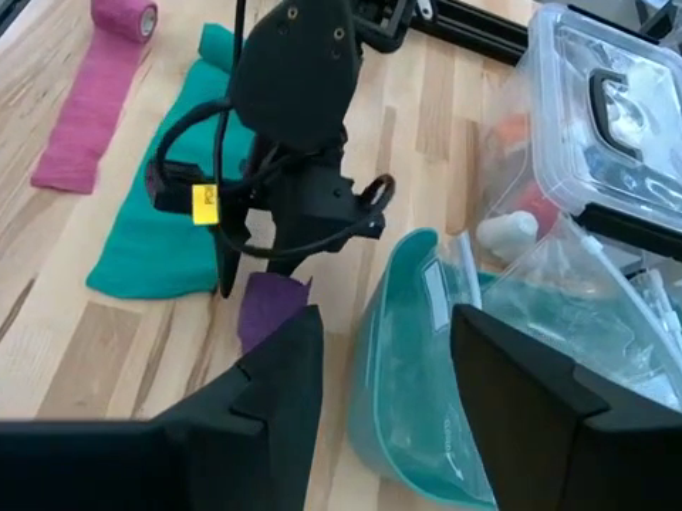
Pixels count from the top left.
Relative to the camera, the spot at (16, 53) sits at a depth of 46.2 cm.
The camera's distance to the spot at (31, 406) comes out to 33.3 cm.
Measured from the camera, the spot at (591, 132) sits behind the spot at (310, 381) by 32.6 cm.
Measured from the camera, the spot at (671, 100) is 47.3 cm away.
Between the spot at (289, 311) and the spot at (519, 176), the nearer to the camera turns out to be the spot at (289, 311).
